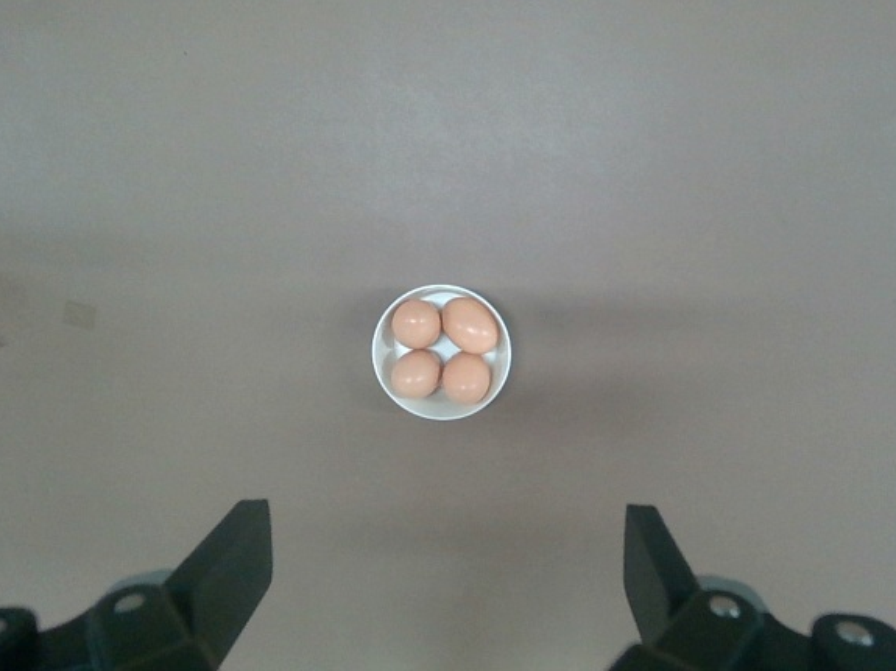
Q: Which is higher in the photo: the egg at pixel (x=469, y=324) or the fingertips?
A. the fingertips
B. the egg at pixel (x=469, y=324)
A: B
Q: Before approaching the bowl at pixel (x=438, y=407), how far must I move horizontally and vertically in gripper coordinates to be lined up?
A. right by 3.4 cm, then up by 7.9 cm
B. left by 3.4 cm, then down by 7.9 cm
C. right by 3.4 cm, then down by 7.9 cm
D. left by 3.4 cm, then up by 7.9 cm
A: B
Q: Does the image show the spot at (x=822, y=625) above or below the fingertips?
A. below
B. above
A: A
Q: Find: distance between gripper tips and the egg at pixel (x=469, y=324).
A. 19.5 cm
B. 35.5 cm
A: B
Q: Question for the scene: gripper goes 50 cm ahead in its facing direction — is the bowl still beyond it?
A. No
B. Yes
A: A
